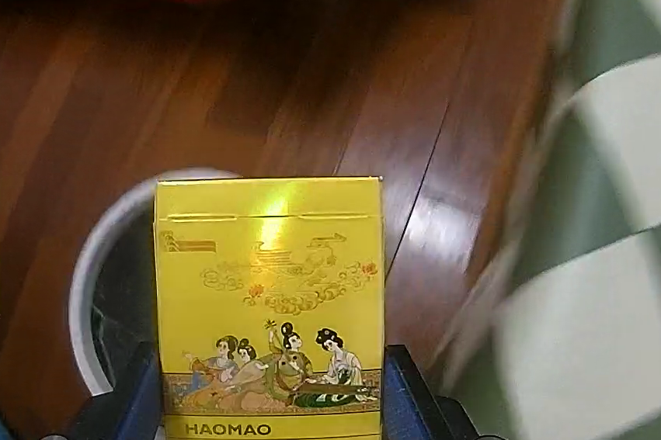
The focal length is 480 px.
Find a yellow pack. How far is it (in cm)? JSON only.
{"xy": [272, 343], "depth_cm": 11.0}
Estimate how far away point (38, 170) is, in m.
0.899
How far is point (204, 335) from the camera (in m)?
0.111
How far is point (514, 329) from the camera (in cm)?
18.0
